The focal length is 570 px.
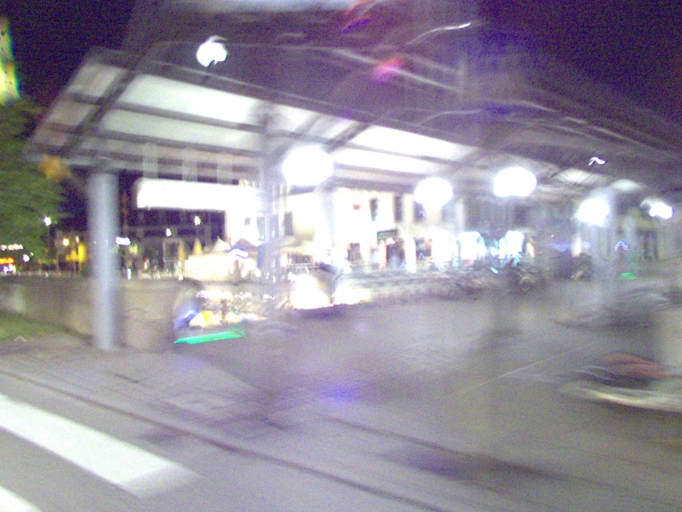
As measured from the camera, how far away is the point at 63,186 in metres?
12.9

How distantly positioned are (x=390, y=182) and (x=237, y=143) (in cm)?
648

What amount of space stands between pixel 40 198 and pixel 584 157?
1684cm

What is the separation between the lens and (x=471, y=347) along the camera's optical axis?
8.25m

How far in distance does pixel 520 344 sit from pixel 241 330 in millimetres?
4693

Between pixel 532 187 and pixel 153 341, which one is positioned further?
pixel 532 187

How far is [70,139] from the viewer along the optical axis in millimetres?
9720

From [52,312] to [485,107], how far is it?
10.3 m

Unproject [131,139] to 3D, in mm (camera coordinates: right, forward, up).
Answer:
(-4058, 10823, 2197)

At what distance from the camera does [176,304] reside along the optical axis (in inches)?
343

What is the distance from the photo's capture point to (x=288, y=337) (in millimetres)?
9187

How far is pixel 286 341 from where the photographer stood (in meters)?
8.88

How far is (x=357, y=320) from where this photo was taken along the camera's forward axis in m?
11.3

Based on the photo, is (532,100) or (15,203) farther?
(15,203)

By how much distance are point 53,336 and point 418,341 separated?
611 cm

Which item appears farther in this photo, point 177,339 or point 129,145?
point 129,145

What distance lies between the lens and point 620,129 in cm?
1358

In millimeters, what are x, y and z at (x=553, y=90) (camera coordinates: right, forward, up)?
(1388, 3778, 1052)

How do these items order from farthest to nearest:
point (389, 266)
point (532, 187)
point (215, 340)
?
point (532, 187), point (389, 266), point (215, 340)

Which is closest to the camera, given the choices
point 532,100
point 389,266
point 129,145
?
point 532,100

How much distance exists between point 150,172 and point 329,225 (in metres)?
35.1

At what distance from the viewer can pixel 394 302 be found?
14495mm

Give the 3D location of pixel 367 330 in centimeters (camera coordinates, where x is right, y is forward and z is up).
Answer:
(46, 990, -127)
